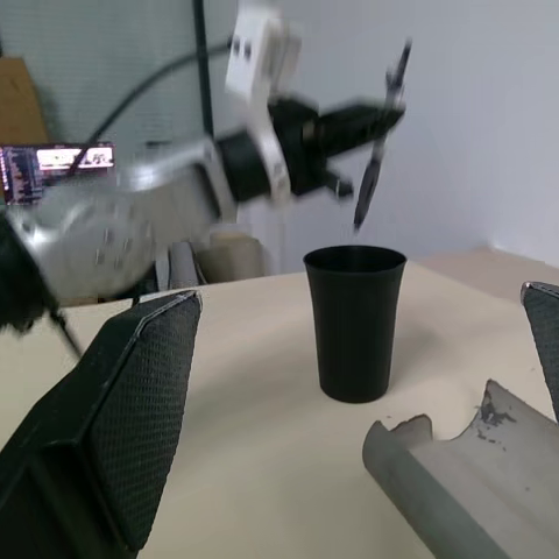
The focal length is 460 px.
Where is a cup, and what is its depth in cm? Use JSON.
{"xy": [359, 334], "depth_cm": 34.8}
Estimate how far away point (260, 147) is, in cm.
27.7
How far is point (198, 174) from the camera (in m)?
0.263
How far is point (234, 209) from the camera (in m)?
0.289
